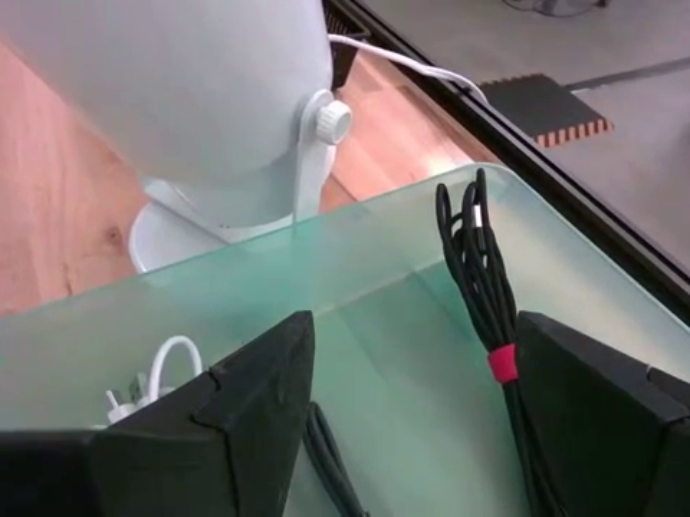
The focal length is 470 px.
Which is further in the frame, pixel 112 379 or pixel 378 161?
pixel 378 161

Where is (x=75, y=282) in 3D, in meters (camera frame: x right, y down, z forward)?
(-0.142, 0.012, 0.257)

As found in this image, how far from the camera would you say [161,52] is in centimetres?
13.5

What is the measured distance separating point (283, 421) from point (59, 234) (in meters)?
0.25

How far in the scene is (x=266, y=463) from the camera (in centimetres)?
7.2

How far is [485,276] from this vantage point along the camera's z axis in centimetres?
23.2

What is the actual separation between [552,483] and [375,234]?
14.0 centimetres

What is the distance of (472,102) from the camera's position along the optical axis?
38.8 cm

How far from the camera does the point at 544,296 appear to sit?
278 mm

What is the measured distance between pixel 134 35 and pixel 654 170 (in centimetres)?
212.2

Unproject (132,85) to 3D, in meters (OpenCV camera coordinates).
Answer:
(-0.063, -0.052, 0.145)

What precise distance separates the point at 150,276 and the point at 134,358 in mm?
52

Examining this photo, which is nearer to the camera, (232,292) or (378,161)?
(232,292)

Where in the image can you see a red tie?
(503, 364)

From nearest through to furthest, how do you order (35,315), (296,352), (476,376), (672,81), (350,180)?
(296,352) < (35,315) < (476,376) < (350,180) < (672,81)

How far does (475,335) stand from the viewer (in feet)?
0.84

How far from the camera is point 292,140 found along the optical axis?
192 mm

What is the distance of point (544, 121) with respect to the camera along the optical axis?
6.096 feet
